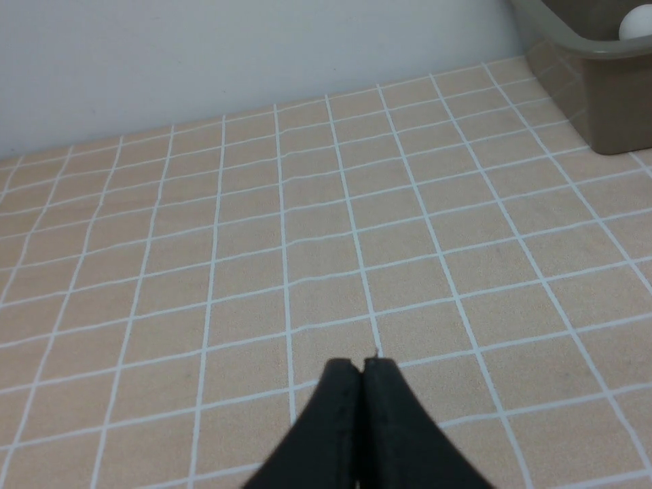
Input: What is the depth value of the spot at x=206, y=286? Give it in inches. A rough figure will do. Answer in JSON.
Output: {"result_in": 15}
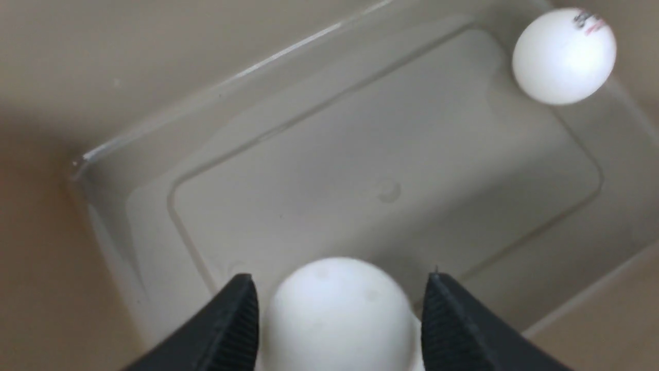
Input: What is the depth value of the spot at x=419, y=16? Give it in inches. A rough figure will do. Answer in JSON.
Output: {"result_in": 9}
